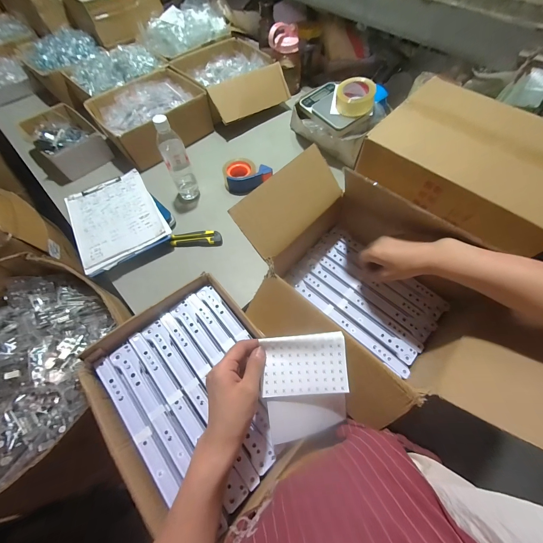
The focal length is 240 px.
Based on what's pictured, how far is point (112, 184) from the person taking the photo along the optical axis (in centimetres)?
72.9

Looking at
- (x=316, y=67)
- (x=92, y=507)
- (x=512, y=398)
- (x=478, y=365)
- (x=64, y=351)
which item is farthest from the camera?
(x=316, y=67)

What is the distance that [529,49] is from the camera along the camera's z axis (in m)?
0.522

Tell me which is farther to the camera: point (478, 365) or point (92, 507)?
point (92, 507)

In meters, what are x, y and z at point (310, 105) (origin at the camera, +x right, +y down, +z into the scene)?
(0.132, -0.560, 0.808)

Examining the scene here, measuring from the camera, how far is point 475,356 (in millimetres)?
363

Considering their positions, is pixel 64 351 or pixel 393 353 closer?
pixel 393 353

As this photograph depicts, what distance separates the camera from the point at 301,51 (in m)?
1.032

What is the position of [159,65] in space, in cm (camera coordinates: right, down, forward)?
(-43.0, -78.9, 91.9)

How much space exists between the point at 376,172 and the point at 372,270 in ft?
0.601

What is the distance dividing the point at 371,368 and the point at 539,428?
197mm

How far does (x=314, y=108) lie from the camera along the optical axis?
0.776 metres

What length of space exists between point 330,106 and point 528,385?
32.30 inches

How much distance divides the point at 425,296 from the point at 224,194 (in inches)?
24.14

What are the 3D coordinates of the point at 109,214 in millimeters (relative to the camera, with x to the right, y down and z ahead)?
(-450, -159, 666)

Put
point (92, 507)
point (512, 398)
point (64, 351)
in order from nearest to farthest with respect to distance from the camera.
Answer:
point (512, 398) < point (64, 351) < point (92, 507)

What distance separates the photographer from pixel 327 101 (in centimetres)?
77.5

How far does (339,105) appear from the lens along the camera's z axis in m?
0.735

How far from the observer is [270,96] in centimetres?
89.2

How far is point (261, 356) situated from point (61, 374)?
45.3cm

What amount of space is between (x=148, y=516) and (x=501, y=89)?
1091mm

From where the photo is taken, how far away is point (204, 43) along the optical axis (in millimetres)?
967

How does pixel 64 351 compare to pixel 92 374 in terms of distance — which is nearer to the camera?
pixel 92 374
